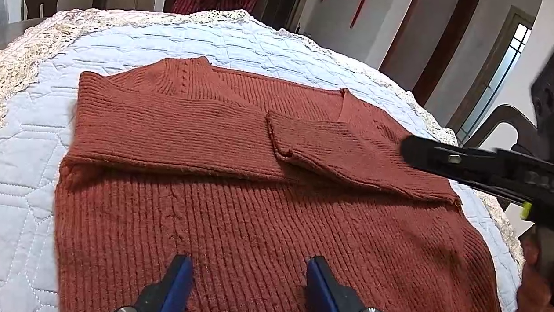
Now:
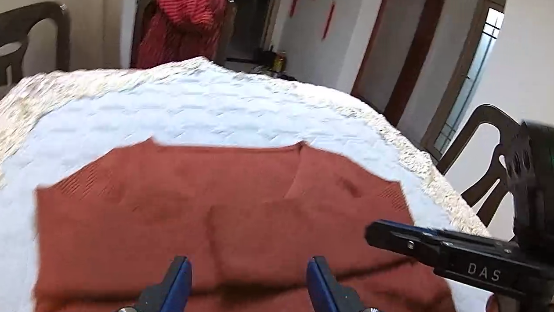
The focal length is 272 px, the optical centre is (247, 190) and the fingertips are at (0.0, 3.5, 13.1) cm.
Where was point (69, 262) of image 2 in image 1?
[110, 138]
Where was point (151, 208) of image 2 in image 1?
[206, 106]
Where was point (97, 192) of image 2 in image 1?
[147, 87]
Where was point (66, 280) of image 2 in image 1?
[105, 152]
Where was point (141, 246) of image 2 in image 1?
[194, 133]
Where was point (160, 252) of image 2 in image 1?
[214, 140]
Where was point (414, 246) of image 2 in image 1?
[458, 160]
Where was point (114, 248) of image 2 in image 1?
[164, 131]
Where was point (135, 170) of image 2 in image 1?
[188, 77]
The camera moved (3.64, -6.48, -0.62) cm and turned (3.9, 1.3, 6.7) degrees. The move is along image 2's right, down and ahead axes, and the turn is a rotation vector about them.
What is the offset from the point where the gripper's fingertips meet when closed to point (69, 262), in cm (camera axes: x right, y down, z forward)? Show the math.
Same point in image 1: (110, 138)
Lens distortion: too large to triangulate
Depth ~ 15.9 cm
Right of the camera ~ -12.7 cm
Down from the camera ~ 5.2 cm
Offset = (right, down, depth) - fingertips = (-12.7, 5.2, 15.9) - (0.0, 3.5, 13.1) = (-12.7, 1.7, 2.8) cm
Would closing now pinch that exact spot? no
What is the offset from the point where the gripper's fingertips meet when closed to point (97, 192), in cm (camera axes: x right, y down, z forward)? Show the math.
Same point in image 1: (147, 87)
Lens distortion: too large to triangulate
Depth ~ 22.0 cm
Right of the camera ~ -13.6 cm
Down from the camera ~ 0.2 cm
Offset = (right, down, depth) - fingertips = (-13.6, 0.2, 22.0) - (0.0, 3.5, 13.1) = (-13.6, -3.3, 8.9) cm
Would closing now pinch that exact spot? no
